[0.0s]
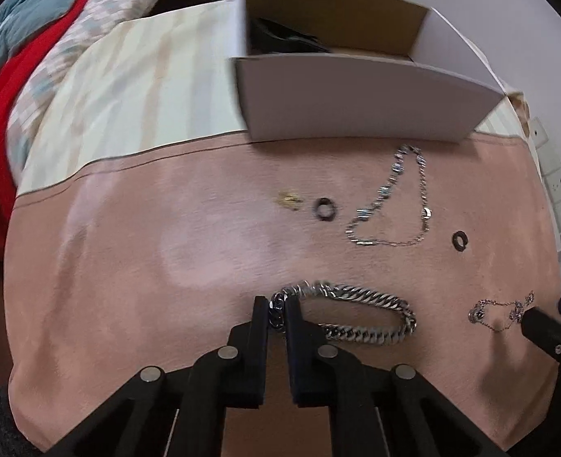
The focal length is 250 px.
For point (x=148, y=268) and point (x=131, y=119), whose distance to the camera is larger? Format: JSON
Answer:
{"answer": "point (x=131, y=119)"}
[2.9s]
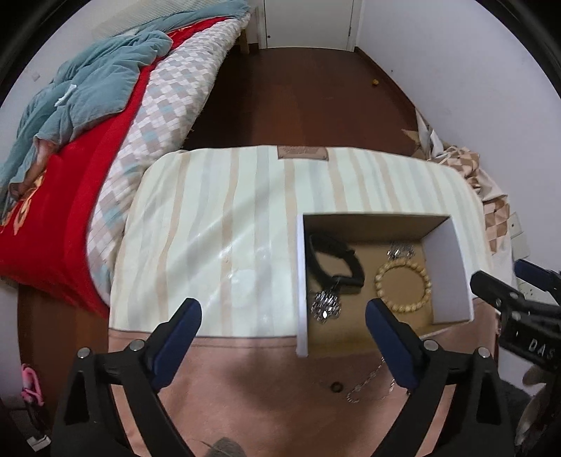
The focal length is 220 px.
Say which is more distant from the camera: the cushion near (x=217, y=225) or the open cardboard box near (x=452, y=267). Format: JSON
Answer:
{"answer": "cushion"}
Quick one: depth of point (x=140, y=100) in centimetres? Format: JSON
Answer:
{"answer_cm": 34.4}
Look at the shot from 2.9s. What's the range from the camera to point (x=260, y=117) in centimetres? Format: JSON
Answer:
{"answer_cm": 98.5}
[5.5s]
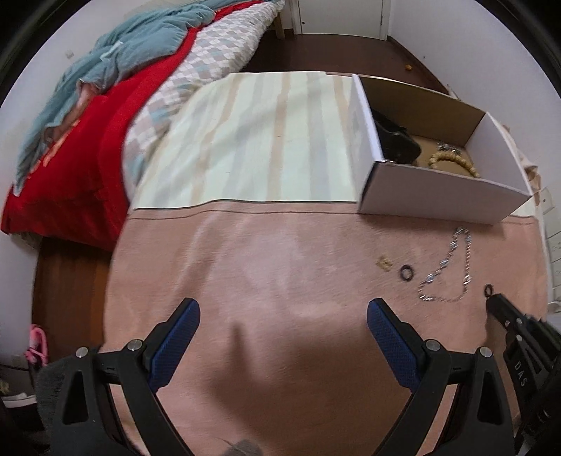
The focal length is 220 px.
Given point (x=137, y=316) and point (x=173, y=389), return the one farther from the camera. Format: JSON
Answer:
{"answer": "point (x=137, y=316)"}
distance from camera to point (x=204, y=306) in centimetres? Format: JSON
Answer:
{"answer_cm": 16.4}
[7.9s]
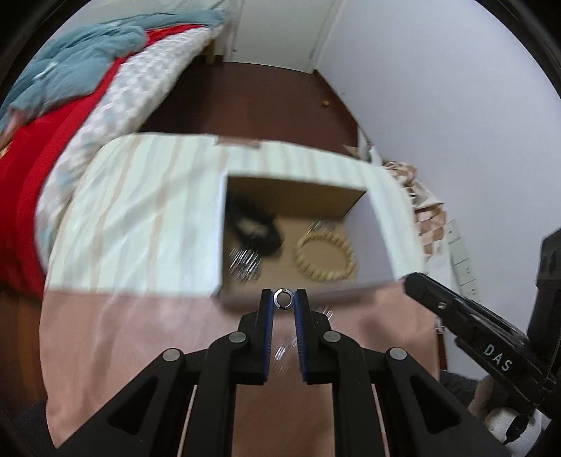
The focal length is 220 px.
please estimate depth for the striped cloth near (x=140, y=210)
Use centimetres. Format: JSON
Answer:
{"answer_cm": 22.9}
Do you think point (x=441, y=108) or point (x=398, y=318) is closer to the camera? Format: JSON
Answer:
{"answer": "point (x=398, y=318)"}
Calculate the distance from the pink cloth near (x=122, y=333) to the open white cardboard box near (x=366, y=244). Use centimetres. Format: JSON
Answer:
{"answer_cm": 30.1}
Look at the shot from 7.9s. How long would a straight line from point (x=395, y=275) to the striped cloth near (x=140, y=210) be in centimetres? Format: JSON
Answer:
{"answer_cm": 30.9}
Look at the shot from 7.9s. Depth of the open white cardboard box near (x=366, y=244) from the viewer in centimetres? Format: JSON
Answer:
{"answer_cm": 25.1}
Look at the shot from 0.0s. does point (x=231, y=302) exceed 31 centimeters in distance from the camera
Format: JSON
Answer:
{"answer": false}
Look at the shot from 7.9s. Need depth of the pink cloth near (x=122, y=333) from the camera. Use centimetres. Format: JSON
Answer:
{"answer_cm": 16.4}
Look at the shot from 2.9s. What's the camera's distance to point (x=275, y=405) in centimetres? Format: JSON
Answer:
{"answer_cm": 18.2}
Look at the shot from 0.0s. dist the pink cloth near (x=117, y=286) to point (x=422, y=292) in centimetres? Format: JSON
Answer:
{"answer_cm": 18.9}
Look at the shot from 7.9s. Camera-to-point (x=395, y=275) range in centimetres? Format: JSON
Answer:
{"answer_cm": 20.2}
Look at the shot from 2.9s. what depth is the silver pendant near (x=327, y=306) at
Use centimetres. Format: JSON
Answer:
{"answer_cm": 21.7}
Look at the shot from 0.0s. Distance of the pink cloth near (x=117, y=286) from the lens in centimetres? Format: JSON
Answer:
{"answer_cm": 13.0}
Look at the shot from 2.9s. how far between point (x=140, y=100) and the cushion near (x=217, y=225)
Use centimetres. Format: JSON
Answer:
{"answer_cm": 40.9}
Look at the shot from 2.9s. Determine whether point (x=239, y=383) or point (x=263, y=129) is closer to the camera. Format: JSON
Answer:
{"answer": "point (x=239, y=383)"}
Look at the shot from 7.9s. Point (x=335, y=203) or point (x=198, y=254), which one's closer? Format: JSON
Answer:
{"answer": "point (x=198, y=254)"}
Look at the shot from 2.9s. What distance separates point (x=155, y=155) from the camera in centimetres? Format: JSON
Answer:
{"answer_cm": 32.2}
